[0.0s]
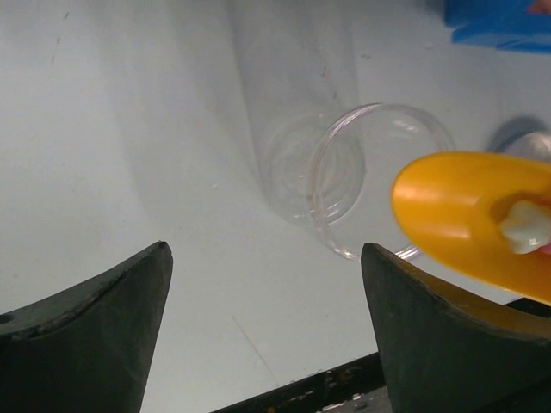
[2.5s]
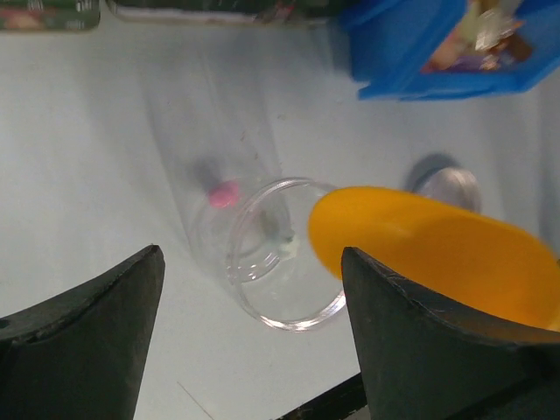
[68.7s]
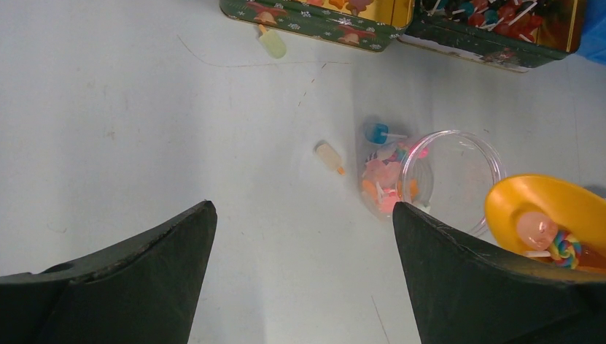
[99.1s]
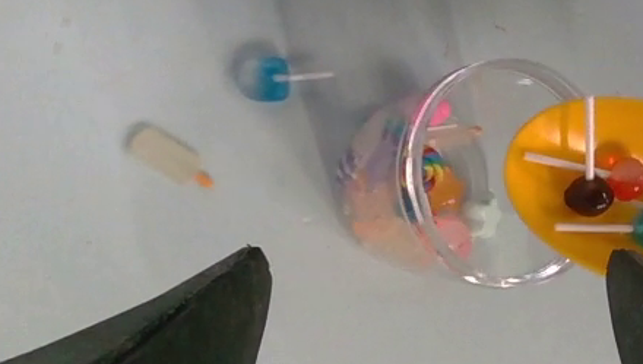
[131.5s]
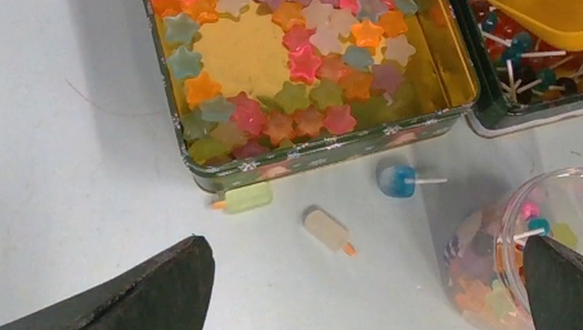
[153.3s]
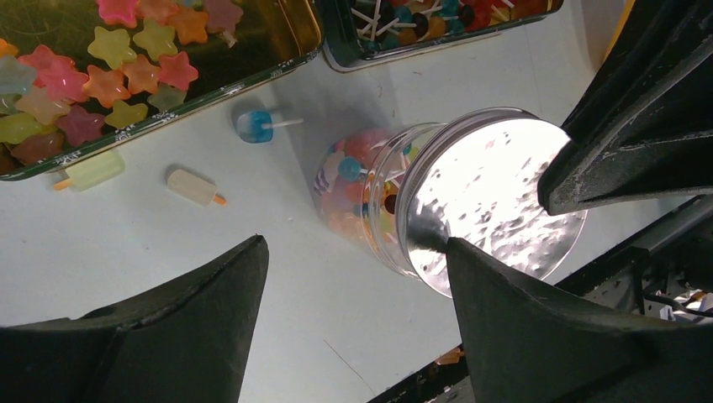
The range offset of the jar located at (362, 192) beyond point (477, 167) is 5.7 centimetres.
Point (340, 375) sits 28.7 centimetres from the camera.
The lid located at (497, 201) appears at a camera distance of 14.4 centimetres.
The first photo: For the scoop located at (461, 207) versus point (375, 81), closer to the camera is the scoop located at (461, 207).
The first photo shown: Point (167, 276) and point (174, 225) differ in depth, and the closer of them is point (167, 276).
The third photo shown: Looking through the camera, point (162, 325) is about 9.6 centimetres away.
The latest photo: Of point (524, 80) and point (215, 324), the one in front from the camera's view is point (215, 324).
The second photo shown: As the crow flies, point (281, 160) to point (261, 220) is 4.9 centimetres.
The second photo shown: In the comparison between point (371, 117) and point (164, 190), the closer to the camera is point (164, 190).
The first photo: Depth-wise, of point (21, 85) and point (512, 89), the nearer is point (21, 85).
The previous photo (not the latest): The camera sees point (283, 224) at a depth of 33.6 centimetres.
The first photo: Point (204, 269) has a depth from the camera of 26.5 centimetres.
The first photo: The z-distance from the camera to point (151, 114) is 23.8 centimetres.
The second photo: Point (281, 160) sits 29.5 centimetres from the camera.
